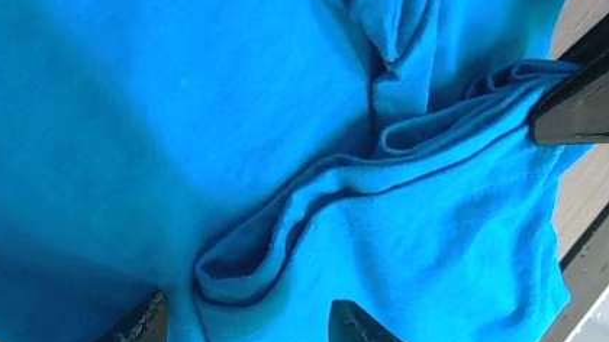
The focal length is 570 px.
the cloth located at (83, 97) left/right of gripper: Left
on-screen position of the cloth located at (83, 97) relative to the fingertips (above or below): Above
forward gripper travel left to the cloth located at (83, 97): 10 millimetres
